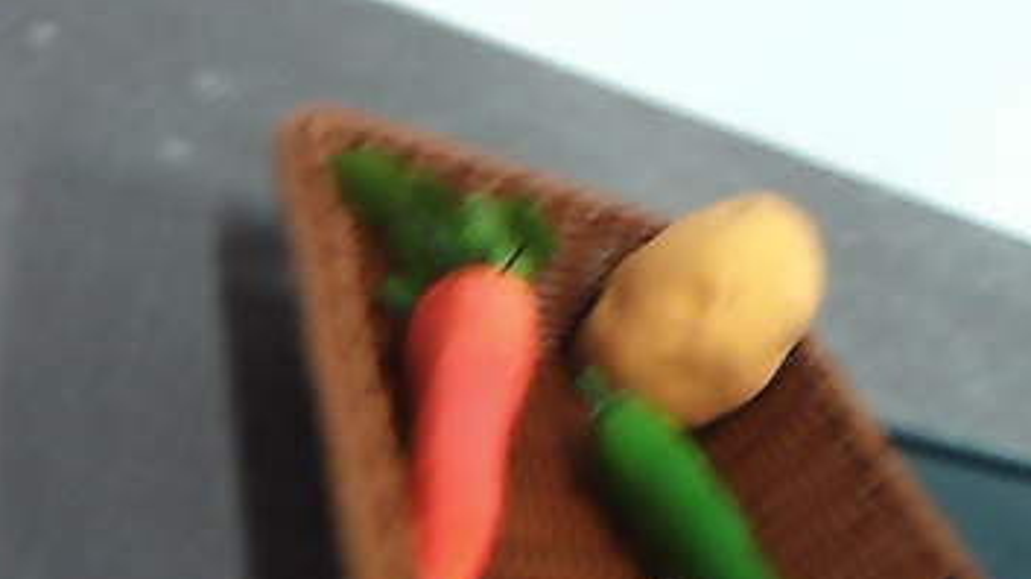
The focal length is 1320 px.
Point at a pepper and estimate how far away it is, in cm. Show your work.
Pixel: (679, 513)
Edge pixels: (641, 550), (729, 491)
Size in pixels = √((729 − 641)² + (550 − 491)²) = 106 px
True size ≈ 3.1 cm
Depth = focal length × true size ÷ size in pixels = 1320 × 3.1 ÷ 106 = 38.6 cm
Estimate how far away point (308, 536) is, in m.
0.35
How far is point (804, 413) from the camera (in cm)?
44.9
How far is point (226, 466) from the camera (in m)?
0.36
